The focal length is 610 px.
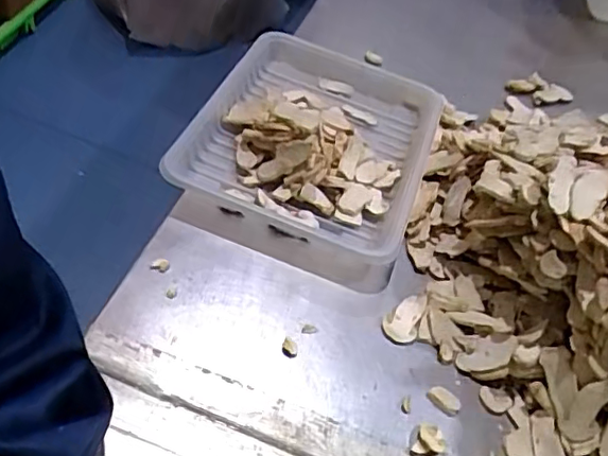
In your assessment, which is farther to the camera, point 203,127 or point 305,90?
point 305,90

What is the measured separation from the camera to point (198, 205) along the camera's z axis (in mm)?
511

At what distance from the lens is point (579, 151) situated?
0.539 m

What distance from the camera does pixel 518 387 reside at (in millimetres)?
457

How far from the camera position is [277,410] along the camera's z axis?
0.409 metres

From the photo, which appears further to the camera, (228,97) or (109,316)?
(228,97)

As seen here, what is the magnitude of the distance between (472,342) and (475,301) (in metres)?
0.040

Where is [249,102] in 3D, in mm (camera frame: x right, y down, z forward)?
(-54, -125, 608)

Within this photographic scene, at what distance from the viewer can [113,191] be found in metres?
1.715

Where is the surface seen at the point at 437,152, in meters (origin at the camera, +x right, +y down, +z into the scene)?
(0.130, -0.074, 0.598)

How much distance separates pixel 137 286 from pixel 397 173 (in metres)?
0.258

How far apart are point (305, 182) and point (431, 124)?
0.555 ft

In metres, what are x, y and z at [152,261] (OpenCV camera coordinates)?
(-0.116, 0.026, 0.464)

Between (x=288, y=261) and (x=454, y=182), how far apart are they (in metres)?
0.171

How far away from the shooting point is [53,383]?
312 millimetres

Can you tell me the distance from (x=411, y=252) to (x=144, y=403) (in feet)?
0.839

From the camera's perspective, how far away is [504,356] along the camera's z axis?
45.3cm

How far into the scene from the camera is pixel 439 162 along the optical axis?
0.579 m

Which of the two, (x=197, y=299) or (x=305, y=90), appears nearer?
(x=197, y=299)

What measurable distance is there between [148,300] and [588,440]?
1.051 feet

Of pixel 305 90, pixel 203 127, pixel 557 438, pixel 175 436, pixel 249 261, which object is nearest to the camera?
pixel 175 436

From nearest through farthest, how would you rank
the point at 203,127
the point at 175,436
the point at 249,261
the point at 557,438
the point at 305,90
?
the point at 175,436, the point at 557,438, the point at 249,261, the point at 203,127, the point at 305,90

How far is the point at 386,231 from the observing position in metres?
0.529
